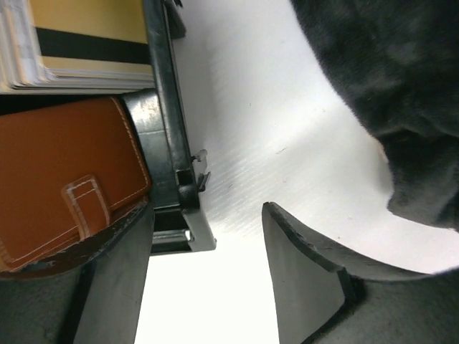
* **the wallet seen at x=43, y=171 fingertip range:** 91 mm
